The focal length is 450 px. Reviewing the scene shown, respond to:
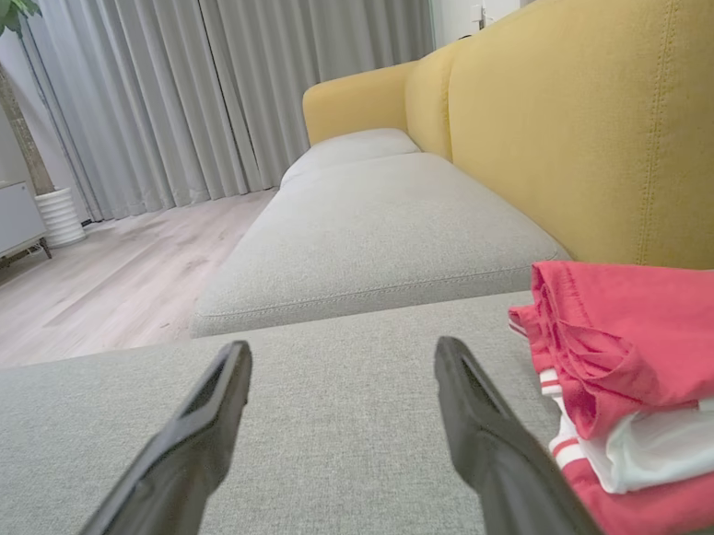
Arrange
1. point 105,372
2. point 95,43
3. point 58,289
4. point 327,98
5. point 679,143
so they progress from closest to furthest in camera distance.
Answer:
point 105,372
point 679,143
point 58,289
point 327,98
point 95,43

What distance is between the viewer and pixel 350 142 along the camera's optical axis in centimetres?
227.9

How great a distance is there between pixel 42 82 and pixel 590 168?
4.133 meters

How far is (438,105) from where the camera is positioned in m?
1.631

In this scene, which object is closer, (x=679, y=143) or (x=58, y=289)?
(x=679, y=143)

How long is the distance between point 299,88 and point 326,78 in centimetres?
21.1

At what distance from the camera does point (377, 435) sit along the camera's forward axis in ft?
0.842

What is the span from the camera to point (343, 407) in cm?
28.6

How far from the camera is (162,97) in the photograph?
3529 mm

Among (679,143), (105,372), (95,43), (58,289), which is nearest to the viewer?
(105,372)

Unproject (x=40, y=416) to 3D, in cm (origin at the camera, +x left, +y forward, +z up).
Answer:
(26.0, 34.6, -12.1)

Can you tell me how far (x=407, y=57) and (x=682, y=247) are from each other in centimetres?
331.9

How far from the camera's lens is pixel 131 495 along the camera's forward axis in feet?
0.210

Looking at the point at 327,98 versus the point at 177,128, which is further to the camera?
the point at 177,128

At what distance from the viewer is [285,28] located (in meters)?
3.407

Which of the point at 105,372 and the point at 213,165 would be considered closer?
the point at 105,372

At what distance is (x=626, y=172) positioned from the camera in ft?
1.779

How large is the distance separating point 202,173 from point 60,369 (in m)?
3.518

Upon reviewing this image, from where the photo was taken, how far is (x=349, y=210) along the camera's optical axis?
2.849 feet

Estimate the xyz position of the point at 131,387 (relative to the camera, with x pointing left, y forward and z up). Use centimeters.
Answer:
(19.2, 36.9, -10.1)

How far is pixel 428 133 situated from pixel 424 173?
77.8 centimetres

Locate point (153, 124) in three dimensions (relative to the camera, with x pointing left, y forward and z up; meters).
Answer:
(1.587, 3.592, 1.107)

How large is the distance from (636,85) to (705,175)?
0.120 m
